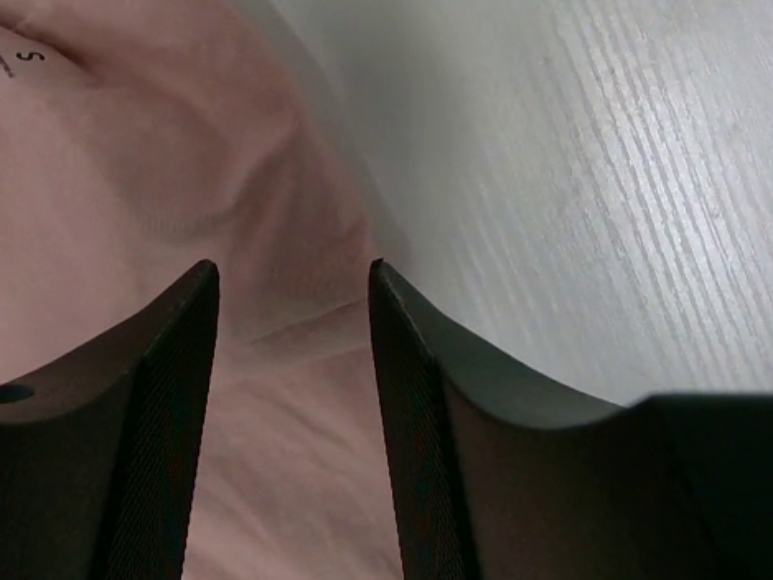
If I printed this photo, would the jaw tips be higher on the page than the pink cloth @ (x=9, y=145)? no
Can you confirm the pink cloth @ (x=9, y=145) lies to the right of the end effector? no
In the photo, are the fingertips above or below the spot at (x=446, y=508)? above
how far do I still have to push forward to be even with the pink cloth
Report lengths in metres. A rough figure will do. 0.05 m
